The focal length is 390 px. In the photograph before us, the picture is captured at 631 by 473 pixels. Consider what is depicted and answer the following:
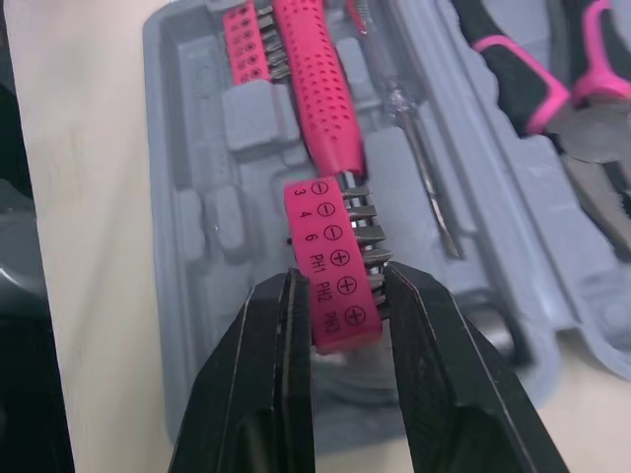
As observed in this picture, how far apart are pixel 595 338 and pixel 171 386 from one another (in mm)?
128

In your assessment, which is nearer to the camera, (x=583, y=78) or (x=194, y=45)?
(x=583, y=78)

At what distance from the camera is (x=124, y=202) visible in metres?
0.17

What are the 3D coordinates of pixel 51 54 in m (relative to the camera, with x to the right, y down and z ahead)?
(-0.145, -0.102, 0.212)

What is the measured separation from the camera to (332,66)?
15.6 centimetres

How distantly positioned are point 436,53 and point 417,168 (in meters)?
0.05

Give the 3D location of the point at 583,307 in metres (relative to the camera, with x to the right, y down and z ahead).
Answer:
(0.077, 0.020, 0.112)

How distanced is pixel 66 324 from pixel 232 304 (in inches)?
2.81

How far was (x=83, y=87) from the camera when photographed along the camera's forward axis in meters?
0.20

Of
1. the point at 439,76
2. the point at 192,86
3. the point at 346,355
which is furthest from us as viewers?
the point at 192,86

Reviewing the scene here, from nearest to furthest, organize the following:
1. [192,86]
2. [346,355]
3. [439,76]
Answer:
[346,355]
[439,76]
[192,86]

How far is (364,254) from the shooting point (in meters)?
0.11

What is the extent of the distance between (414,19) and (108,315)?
0.17 m

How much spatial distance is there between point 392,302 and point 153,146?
0.12 m

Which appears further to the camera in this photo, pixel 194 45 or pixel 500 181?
pixel 194 45

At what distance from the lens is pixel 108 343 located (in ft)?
0.48

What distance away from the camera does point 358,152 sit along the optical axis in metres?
0.14

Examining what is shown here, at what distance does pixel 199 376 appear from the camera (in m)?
0.06

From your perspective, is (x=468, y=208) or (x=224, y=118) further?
(x=224, y=118)

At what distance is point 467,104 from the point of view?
0.463 ft

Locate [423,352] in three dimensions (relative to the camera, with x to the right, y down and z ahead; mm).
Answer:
(19, 20, 69)

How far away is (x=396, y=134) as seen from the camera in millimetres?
144

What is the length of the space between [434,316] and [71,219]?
16.6cm
